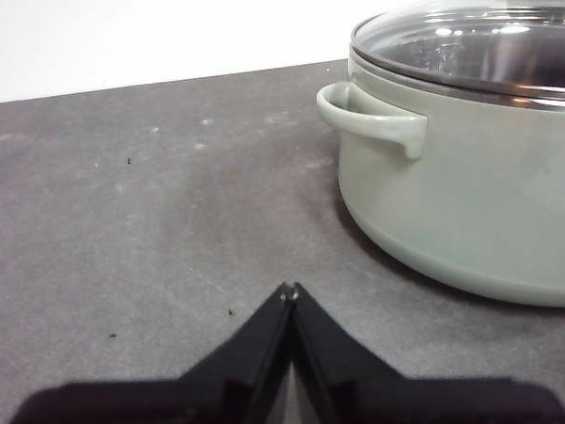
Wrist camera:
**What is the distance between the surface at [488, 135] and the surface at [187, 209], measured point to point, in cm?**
Just about 25.7 centimetres.

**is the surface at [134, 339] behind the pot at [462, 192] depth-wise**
yes

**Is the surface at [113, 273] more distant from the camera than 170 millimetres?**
yes

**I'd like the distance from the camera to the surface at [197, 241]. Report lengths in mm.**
Roughly 341 millimetres from the viewpoint.

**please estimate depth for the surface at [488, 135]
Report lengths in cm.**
Approximately 20.0 centimetres.

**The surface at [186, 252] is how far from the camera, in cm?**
Depth: 33.0 centimetres.

